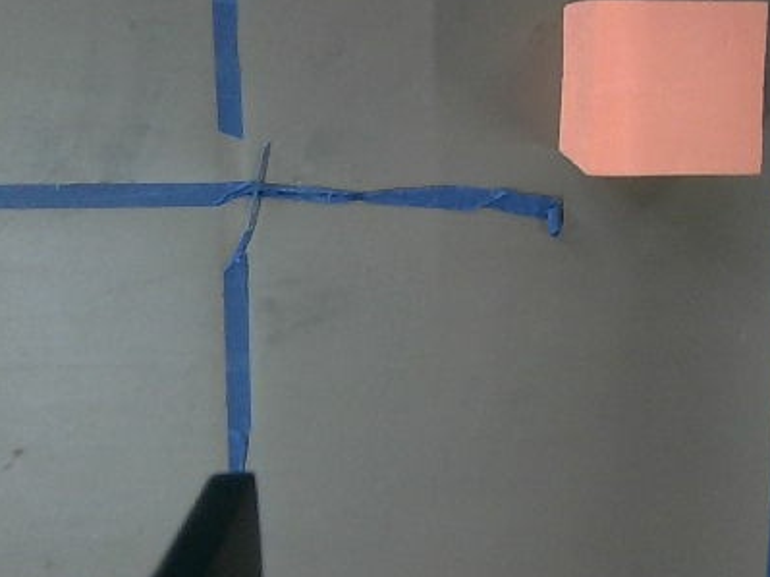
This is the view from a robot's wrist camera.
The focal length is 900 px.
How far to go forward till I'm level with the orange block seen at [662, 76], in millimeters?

152

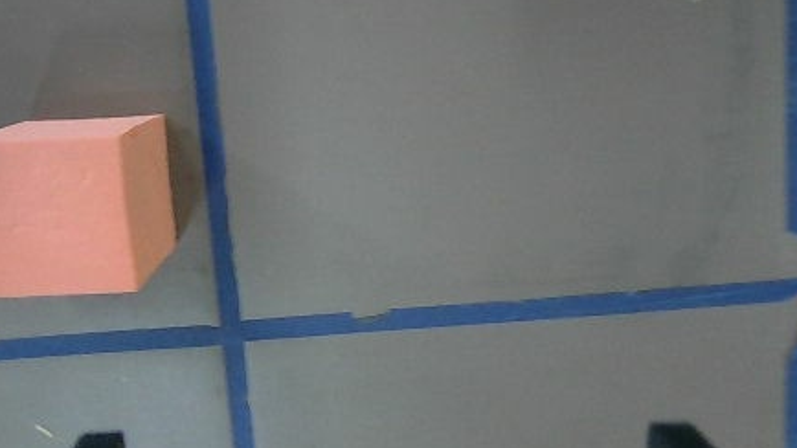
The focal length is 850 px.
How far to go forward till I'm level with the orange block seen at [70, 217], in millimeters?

152

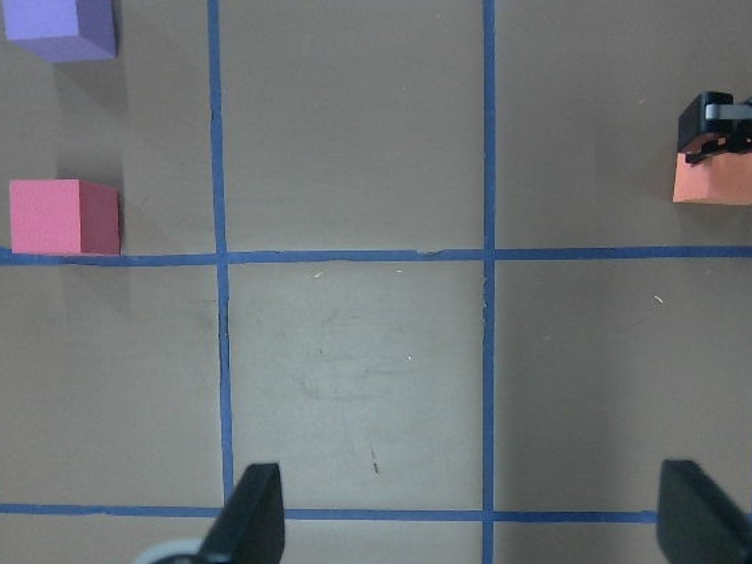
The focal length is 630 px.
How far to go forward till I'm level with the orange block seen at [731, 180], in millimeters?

345

